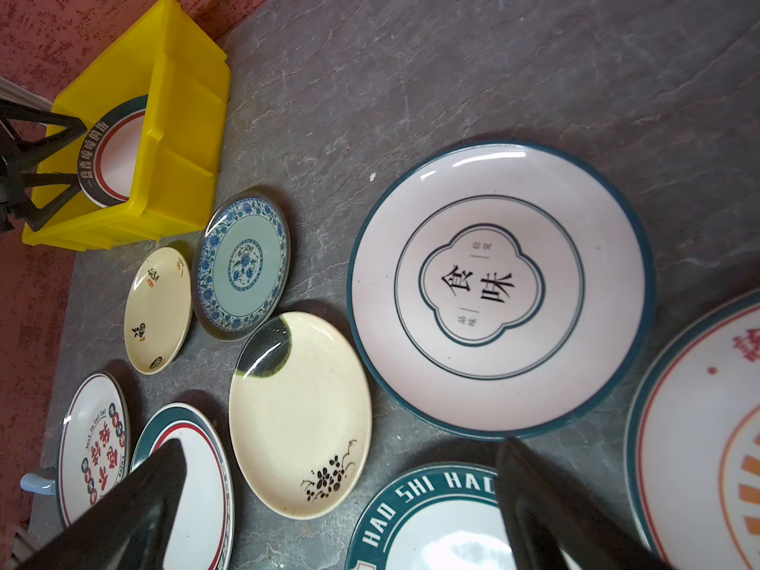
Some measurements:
(1) I'd like the distance from the camera to the teal-edged plate at (499, 289).
Solution: About 21 cm.
(2) The teal-edged plate at (499, 289) is to the right of the end effector, true?
Solution: Yep.
